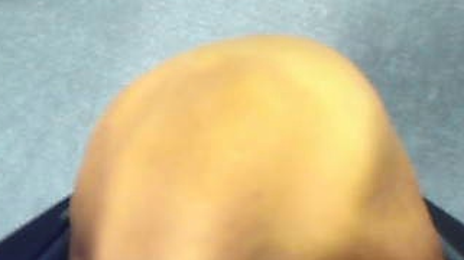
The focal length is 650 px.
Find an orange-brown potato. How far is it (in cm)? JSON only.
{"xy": [252, 228], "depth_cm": 8.2}
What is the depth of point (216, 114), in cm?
9.2
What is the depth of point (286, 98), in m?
0.095
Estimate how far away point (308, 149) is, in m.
0.090
